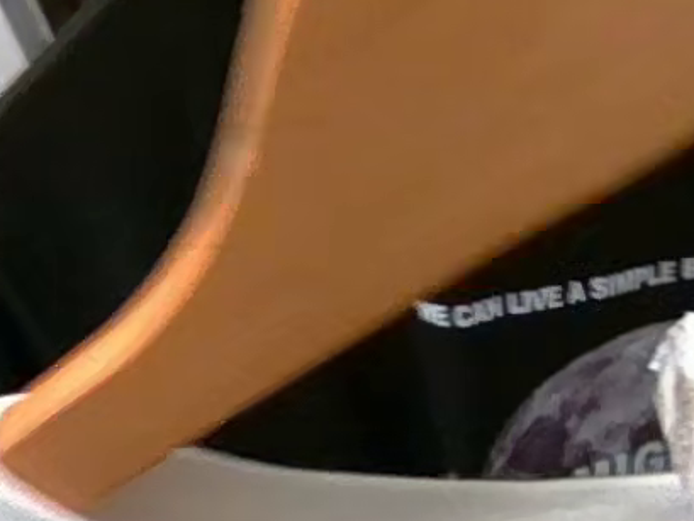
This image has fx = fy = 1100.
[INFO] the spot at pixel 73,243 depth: 33 centimetres
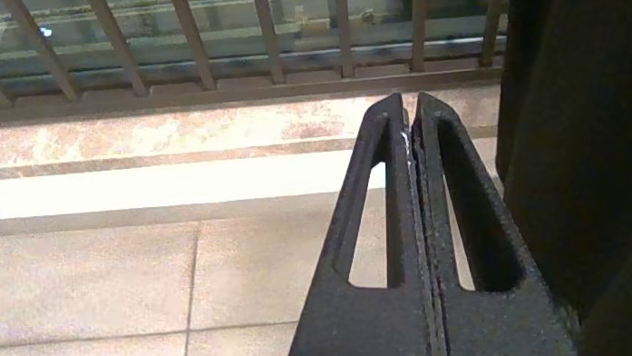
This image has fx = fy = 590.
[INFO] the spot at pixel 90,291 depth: 123 centimetres
